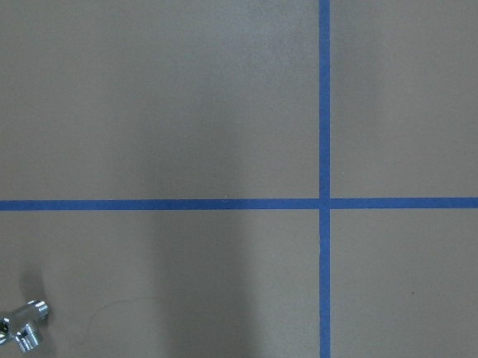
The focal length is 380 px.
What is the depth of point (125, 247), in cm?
36.7
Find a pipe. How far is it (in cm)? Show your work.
Pixel: (20, 326)
Edges: (25, 303), (25, 352)
Size in the image = 352 - 303 = 49 px
Physical size ≈ 4.3 cm
Depth = focal length × physical size / size in the image = 380 × 4.3 / 49 = 33.3 cm
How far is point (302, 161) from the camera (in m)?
0.358
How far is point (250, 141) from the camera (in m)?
0.359
